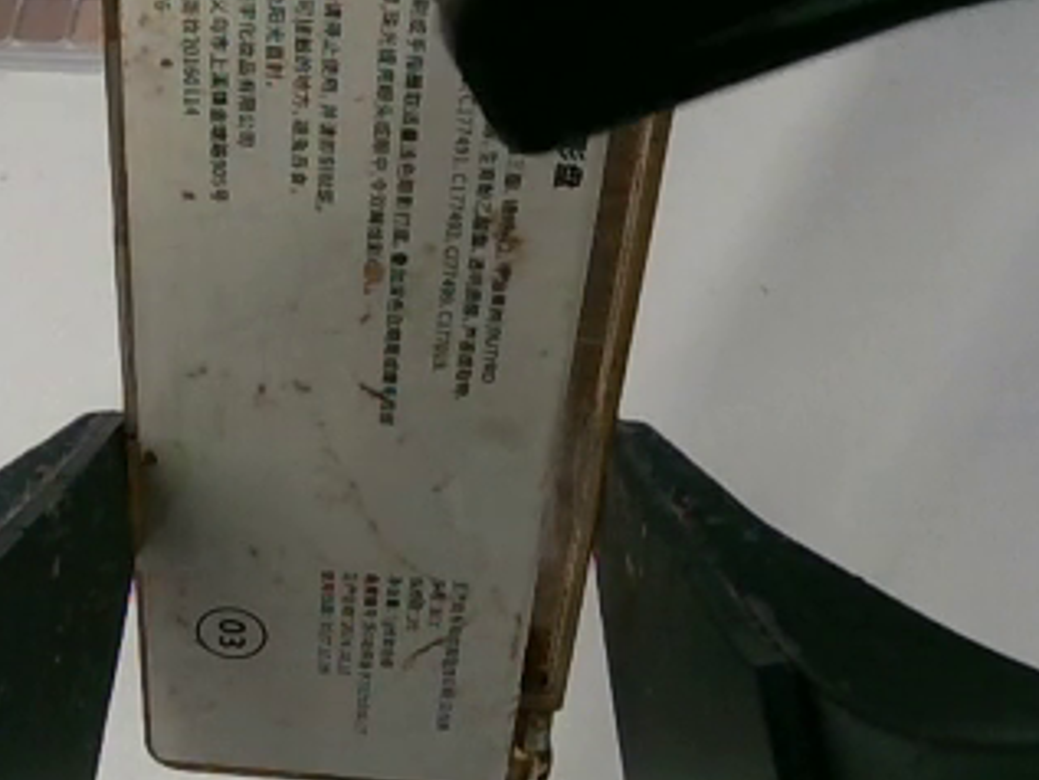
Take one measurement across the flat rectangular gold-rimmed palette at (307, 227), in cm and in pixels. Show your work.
Physical size ≈ 5.1 cm
Edge pixels: (115, 237), (652, 210)
Size in the image = √((652 - 115)² + (237 - 210)²) = 538 px
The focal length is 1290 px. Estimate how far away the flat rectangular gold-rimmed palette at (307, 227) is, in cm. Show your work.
Distance = focal length · physical size / size in the image = 1290 · 5.1 / 538 = 12.2 cm
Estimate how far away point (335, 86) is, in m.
0.112
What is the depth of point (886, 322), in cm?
37.6
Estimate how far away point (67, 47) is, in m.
0.446
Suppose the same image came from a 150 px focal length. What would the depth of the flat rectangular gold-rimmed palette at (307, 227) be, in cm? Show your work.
Distance = focal length · physical size / size in the image = 150 · 5.1 / 538 = 1.4 cm
